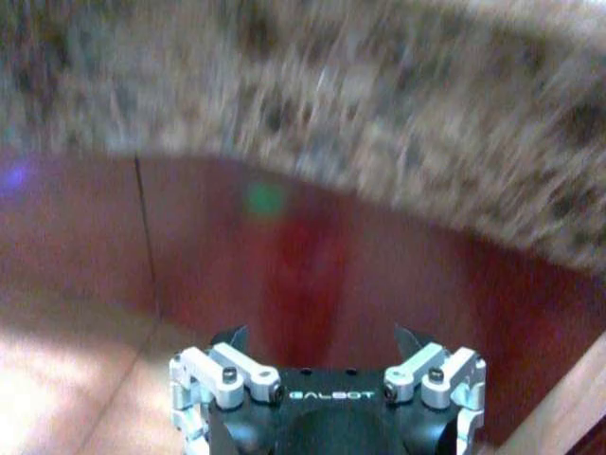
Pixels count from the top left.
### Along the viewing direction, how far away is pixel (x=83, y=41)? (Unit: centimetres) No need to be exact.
Depth: 34 cm.

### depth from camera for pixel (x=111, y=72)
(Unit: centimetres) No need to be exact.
Its depth is about 35 cm.

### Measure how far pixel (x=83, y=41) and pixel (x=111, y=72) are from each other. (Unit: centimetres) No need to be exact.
roughly 3 cm

